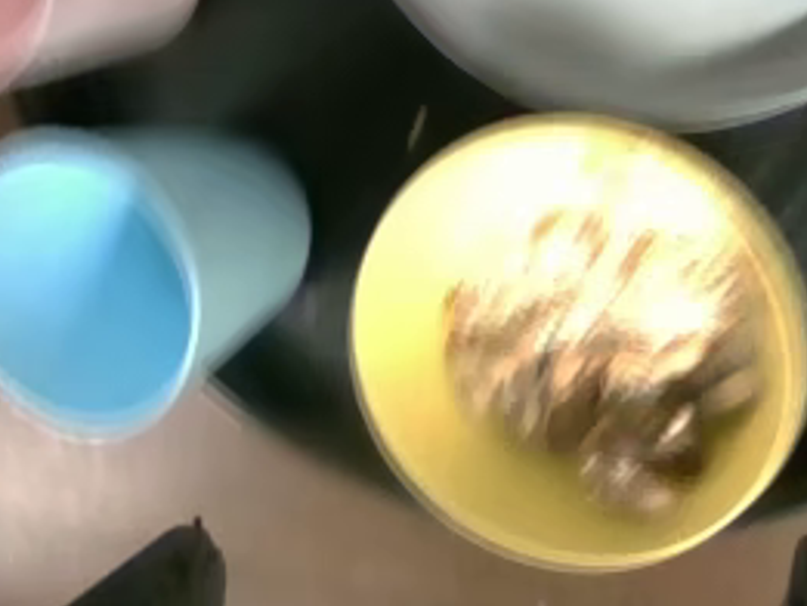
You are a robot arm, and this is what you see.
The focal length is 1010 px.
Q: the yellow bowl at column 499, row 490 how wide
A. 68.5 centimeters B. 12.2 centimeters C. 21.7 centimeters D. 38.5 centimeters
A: B
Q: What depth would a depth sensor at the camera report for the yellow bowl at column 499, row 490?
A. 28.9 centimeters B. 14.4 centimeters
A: A
